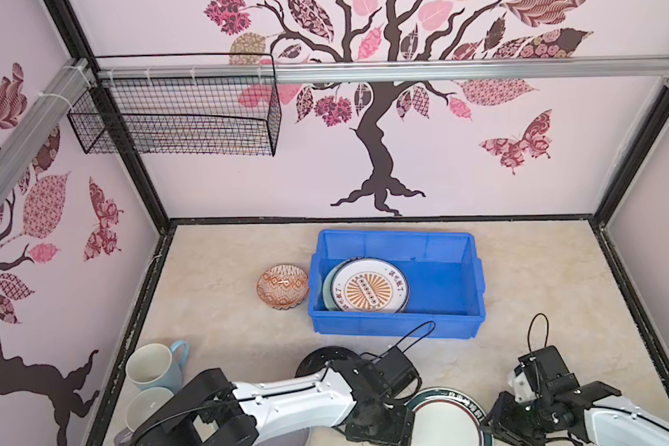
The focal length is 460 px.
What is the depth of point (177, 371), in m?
0.926
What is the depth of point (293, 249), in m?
1.169
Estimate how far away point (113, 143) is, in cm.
103.7
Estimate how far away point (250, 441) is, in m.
0.456
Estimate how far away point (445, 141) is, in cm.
111.3
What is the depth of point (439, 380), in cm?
94.7
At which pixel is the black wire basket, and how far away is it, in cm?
(120, 115), 99.4 cm
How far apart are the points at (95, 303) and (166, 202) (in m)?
0.356
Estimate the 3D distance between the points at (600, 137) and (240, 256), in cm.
93.5
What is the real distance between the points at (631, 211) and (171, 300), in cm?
115.7
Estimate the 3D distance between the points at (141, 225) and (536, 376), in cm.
99.4
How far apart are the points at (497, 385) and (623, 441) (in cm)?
37.5
